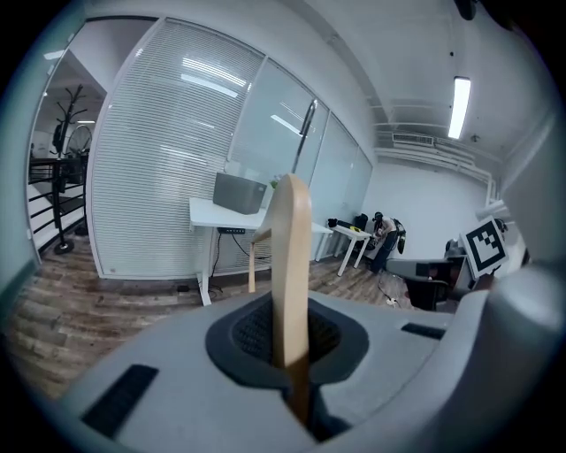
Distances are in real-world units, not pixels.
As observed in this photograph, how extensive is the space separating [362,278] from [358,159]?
236.1cm

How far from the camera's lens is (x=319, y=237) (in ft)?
7.676

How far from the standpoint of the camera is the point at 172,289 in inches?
35.74

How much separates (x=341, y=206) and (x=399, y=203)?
175.5cm

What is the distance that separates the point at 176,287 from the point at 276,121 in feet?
6.065

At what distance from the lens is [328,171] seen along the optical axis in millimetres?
1898

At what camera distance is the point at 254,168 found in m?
1.208

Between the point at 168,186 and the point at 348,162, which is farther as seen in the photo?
the point at 348,162

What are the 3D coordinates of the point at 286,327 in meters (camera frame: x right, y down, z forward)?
(0.003, 0.059, 0.065)

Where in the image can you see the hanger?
(289, 266)

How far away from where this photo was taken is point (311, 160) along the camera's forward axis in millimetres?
1619

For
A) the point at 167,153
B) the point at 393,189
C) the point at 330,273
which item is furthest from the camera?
the point at 393,189

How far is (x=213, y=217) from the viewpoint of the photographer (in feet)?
2.130

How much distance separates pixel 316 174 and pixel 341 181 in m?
0.778

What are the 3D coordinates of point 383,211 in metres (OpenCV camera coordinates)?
(2.590, -0.340, 2.925)

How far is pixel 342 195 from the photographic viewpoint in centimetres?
239.7

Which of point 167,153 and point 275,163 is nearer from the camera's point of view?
point 167,153

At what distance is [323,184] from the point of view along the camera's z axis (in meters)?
1.913
